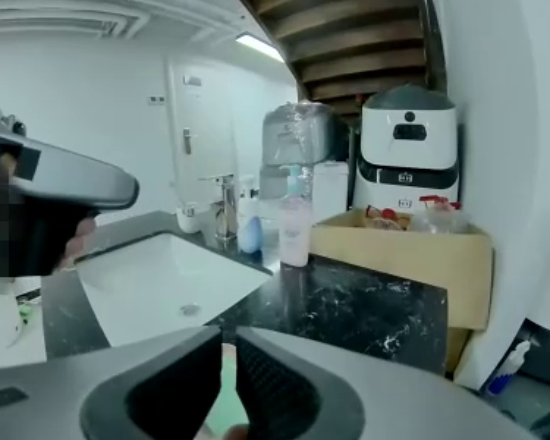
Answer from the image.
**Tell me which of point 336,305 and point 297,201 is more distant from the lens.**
point 297,201

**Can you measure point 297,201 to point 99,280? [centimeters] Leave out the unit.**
52.7

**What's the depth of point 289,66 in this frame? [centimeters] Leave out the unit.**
193.3

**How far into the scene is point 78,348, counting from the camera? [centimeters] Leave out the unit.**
19.5

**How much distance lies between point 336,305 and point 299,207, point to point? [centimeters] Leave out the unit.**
17.7

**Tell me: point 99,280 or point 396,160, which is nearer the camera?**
point 99,280

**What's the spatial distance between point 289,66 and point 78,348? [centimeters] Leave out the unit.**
244.9

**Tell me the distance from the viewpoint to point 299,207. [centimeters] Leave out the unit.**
40.2

